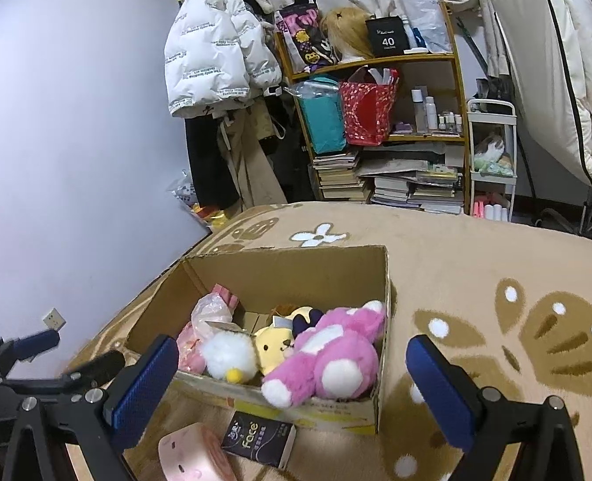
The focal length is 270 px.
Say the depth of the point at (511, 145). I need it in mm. About 782 mm.
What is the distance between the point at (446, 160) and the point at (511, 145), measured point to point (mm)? About 306 mm.
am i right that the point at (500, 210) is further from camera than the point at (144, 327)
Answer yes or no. Yes.
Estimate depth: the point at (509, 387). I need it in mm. About 177 mm.
